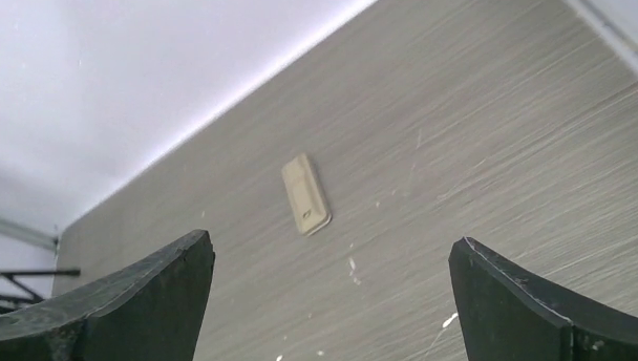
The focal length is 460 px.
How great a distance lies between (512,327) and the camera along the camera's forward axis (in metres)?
0.096

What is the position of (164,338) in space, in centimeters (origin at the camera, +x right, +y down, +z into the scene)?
(-3.8, 3.9, 11.1)

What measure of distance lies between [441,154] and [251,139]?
372mm

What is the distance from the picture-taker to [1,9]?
73.5 centimetres

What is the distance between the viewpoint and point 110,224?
97.6 cm

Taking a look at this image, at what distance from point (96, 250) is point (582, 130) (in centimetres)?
91.7

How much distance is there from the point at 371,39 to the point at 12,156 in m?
0.765

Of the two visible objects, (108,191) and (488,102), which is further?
(108,191)

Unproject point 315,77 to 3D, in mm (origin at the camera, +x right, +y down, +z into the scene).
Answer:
(-5, -176, 785)

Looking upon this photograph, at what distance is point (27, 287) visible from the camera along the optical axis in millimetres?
1005

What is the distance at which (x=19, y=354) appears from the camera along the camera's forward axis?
0.062 meters

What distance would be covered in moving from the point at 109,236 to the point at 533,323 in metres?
0.995

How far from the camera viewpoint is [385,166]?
606mm

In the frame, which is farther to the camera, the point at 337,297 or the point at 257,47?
the point at 257,47

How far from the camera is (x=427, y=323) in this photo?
47.7cm

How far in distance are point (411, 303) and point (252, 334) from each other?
0.776 feet

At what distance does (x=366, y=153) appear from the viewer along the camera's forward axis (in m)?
0.637

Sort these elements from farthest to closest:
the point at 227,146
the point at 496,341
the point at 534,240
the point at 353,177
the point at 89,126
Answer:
the point at 89,126 → the point at 227,146 → the point at 353,177 → the point at 534,240 → the point at 496,341

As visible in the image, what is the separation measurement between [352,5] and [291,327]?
0.561m

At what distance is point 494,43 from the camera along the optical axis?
23.17 inches

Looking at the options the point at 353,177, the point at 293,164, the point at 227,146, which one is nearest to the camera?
the point at 353,177

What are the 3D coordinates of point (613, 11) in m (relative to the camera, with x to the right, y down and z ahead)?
(0.320, -0.184, 0.480)
